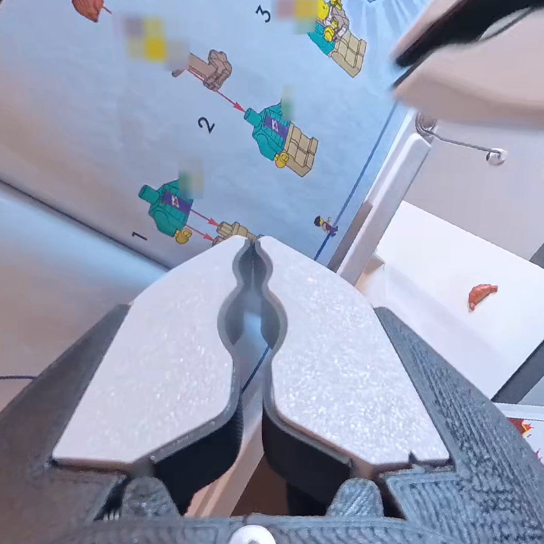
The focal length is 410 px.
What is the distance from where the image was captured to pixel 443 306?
0.290 m

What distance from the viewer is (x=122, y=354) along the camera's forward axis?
82mm

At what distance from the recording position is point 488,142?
31.7 cm

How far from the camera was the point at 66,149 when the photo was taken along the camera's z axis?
113 millimetres

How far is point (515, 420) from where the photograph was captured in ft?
0.800

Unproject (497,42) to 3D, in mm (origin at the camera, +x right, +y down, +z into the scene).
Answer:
(54, -55, 101)

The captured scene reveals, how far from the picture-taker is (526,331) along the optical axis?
0.838ft

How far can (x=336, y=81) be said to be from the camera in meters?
0.135

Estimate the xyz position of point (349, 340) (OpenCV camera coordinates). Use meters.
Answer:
(0.016, 0.014, 0.087)

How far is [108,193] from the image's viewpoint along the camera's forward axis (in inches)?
4.76

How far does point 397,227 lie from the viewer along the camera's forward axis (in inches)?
13.14

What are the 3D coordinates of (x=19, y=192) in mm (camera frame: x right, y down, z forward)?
(-74, -23, 116)
